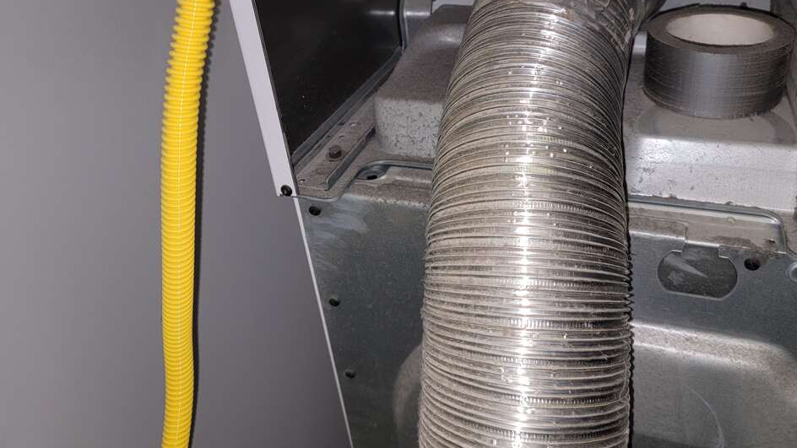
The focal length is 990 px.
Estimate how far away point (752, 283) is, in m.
0.69
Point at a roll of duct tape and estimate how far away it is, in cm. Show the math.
Location: (718, 60)
Edge pixels: (647, 62), (788, 60)
Apparent size = √((788 - 647)² + (62 - 60)²) = 141 px
Actual size ≈ 10.6 cm
Depth = focal length × actual size / apparent size = 990 × 10.6 / 141 = 74.4 cm
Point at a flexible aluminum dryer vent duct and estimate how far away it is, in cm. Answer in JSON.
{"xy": [544, 193], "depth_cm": 57.4}
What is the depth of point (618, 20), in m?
0.65
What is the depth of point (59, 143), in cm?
58.6
